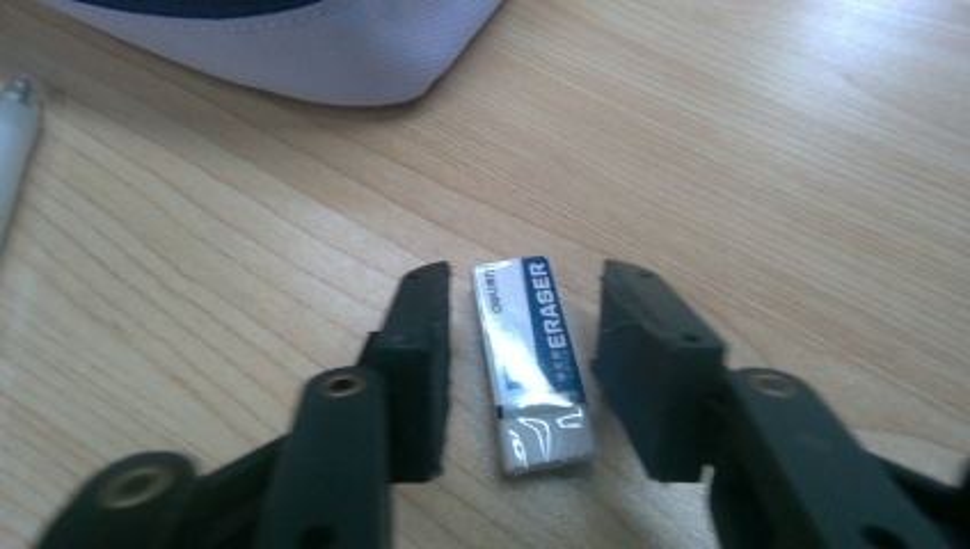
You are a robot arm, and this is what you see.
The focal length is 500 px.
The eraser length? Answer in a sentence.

The object referred to as the eraser is roughly 1.7 in long.

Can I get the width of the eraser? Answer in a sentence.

The real-world width of the eraser is close to 0.6 in.

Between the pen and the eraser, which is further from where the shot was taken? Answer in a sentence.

Seen from the camera, of the eraser and the pen the further one is the pen.

